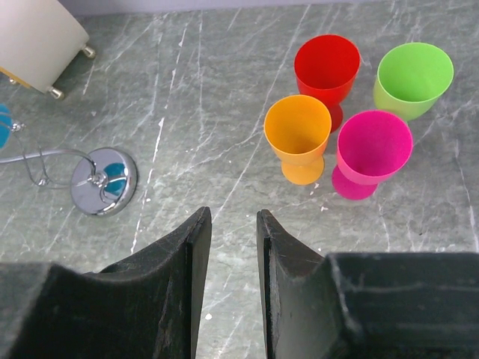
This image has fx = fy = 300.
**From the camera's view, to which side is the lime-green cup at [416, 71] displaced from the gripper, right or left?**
Right

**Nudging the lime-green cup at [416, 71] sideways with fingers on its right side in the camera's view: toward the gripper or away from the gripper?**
Toward the gripper

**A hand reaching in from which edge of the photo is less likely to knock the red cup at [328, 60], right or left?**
Left

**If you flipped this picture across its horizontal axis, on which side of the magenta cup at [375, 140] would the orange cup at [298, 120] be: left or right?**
Left

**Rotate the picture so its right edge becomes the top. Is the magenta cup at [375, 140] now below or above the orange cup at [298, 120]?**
Above

